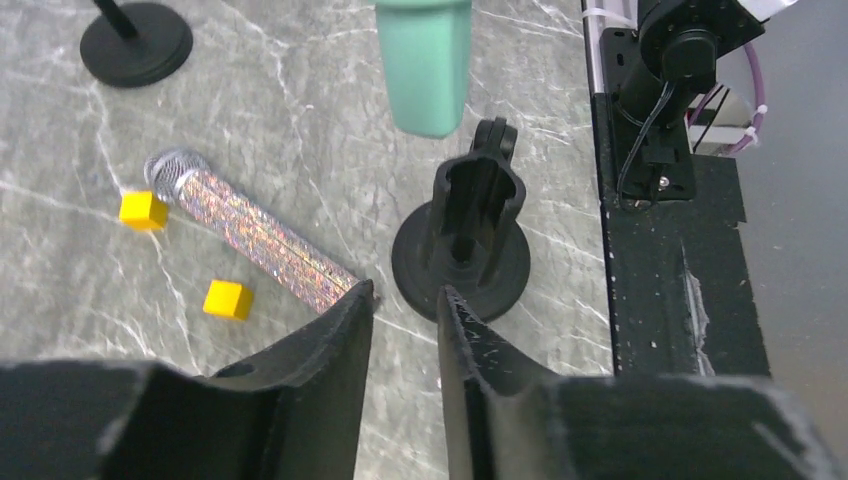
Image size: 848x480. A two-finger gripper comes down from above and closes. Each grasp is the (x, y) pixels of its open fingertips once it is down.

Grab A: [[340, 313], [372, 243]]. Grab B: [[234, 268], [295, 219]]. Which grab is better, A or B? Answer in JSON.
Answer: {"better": "B", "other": "off_balance"}

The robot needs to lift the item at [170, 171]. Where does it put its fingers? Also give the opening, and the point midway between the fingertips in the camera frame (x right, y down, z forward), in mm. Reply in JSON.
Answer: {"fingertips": [[226, 261], [266, 198]], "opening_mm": 64, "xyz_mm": [-150, -12, 367]}

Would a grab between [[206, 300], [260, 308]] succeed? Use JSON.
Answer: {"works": true}

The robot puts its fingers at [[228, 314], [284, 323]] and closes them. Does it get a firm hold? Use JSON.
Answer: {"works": false, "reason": "finger_hits_object"}

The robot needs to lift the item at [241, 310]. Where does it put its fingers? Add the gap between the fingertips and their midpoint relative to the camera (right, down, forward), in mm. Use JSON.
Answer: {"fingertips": [[225, 329], [243, 280]], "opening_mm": 42, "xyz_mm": [-152, 50, 348]}

